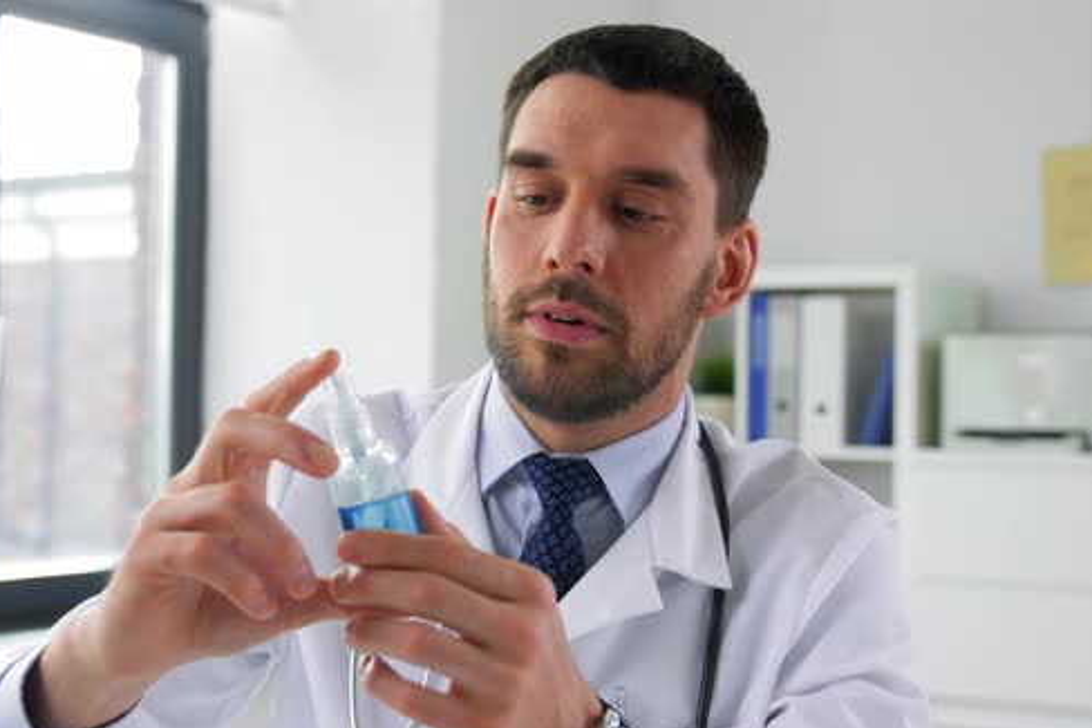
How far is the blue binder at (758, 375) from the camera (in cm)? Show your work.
Endpoints: (759, 291), (757, 440)
True size ≈ 35.4 cm
Apparent size = √((759 − 757)² + (440 − 291)²) = 149 px
Focal length ≈ 1400 px
Distance from the camera = focal length × true size ÷ apparent size = 1400 × 35.4 ÷ 149 = 332.6 cm
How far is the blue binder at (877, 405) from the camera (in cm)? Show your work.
Endpoints: (886, 355), (883, 446)
True size ≈ 21.3 cm
Apparent size = √((886 − 883)² + (446 − 355)²) = 91 px
Distance from the camera = focal length × true size ÷ apparent size = 1400 × 21.3 ÷ 91 = 327.7 cm
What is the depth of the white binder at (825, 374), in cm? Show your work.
Endpoints: (823, 295), (819, 453)
True size ≈ 37.0 cm
Apparent size = √((823 − 819)² + (453 − 295)²) = 158 px
Distance from the camera = focal length × true size ÷ apparent size = 1400 × 37.0 ÷ 158 = 327.8 cm
